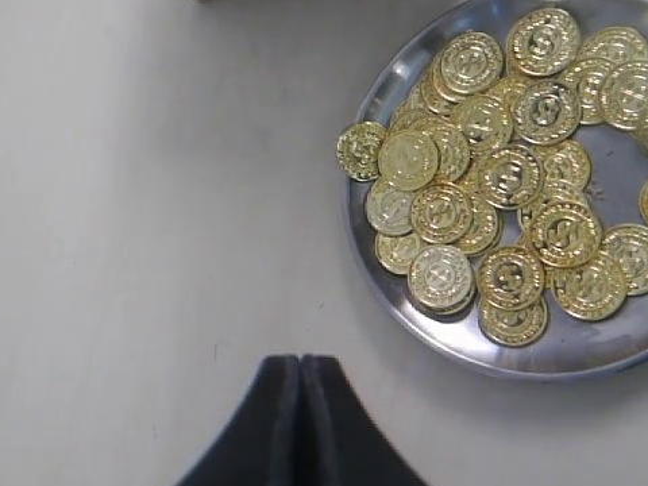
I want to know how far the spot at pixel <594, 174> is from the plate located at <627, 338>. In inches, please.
~3.2 in
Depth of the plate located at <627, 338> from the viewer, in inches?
~12.8 in
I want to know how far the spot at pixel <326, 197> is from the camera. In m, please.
~0.406 m
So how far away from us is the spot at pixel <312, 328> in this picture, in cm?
~40.3 cm
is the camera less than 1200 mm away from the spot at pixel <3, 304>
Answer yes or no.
yes
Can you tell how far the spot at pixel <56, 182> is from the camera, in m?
~0.507 m
